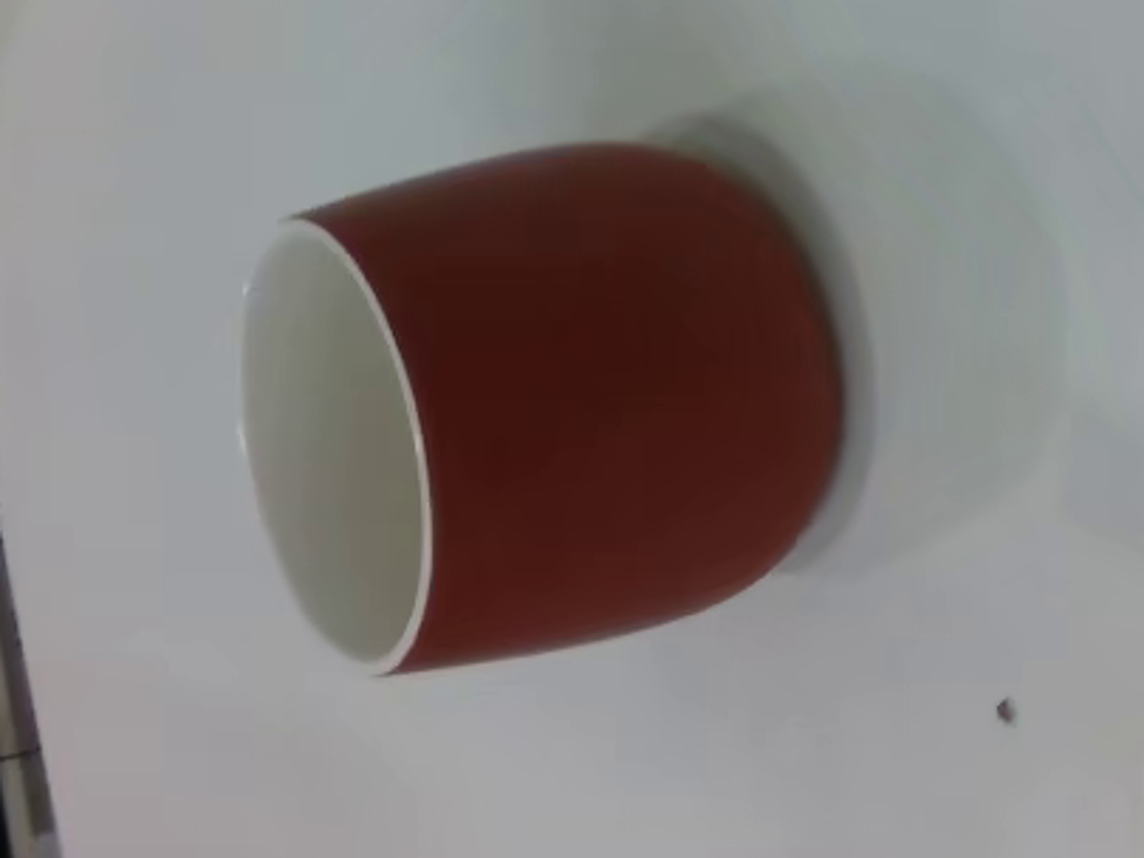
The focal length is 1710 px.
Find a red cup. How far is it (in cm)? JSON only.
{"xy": [540, 376], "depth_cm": 27.8}
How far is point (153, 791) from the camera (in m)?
0.69
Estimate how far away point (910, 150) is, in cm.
29.7
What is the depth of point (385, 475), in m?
0.33
